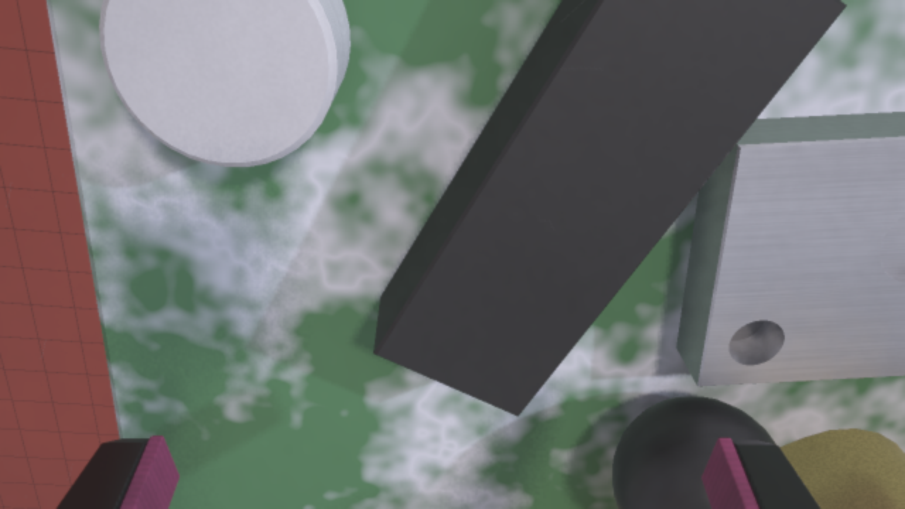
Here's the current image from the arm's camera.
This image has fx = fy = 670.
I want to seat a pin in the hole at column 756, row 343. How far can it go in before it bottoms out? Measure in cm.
1.0
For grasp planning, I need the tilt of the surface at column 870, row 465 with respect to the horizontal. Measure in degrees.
90
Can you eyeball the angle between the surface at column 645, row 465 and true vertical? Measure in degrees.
14
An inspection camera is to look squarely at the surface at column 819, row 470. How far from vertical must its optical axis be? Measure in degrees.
90
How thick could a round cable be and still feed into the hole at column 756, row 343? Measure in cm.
1.3
